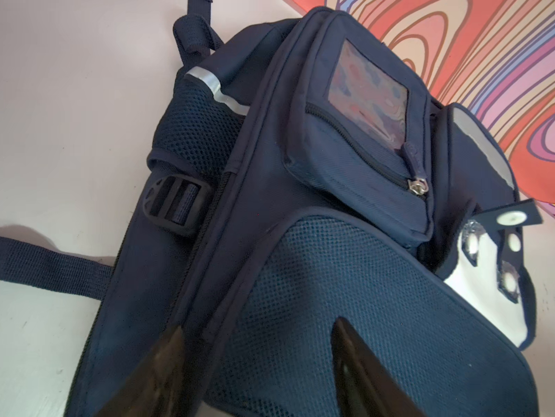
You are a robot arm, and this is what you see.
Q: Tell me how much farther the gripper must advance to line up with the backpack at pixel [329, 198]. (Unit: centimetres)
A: around 6.3cm
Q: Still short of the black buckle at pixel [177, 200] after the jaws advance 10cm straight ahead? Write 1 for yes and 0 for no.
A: 0
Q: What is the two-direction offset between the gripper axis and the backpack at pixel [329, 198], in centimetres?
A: right: 4.8cm, then up: 2.9cm
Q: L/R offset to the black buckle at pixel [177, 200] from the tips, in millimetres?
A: left: 44mm
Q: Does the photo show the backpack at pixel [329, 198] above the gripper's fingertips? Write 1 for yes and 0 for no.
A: 1
